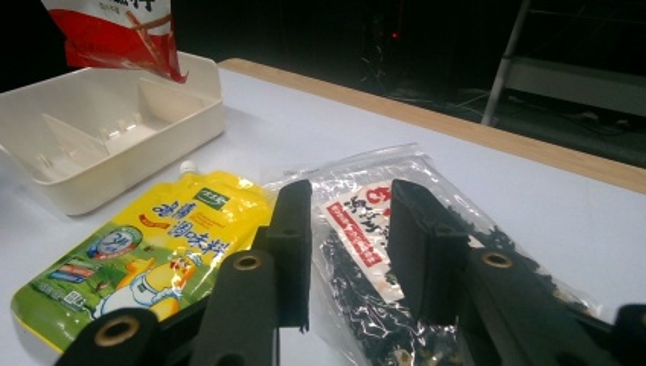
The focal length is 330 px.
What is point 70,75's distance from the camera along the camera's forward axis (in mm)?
388

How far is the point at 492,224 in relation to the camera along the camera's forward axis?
11.39 inches

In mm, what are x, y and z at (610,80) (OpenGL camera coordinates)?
(1147, 410, -1312)

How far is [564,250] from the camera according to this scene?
0.292m

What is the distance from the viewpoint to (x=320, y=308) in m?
0.253

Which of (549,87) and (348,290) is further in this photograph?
(549,87)

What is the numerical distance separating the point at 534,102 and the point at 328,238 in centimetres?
197.8

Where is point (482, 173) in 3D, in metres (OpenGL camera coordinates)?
(0.183, 0.011, -0.379)

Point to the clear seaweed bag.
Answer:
(374, 252)

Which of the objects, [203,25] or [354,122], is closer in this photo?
[354,122]

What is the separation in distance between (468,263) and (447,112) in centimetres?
190.9

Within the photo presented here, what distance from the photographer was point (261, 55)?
1.539 metres

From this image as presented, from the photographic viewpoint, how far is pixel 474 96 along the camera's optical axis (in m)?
1.897

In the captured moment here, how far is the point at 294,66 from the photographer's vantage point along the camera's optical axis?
163.7 cm

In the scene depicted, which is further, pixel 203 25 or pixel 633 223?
pixel 203 25

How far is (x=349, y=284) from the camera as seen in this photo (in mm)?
242

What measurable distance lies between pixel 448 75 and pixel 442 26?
9.45 inches
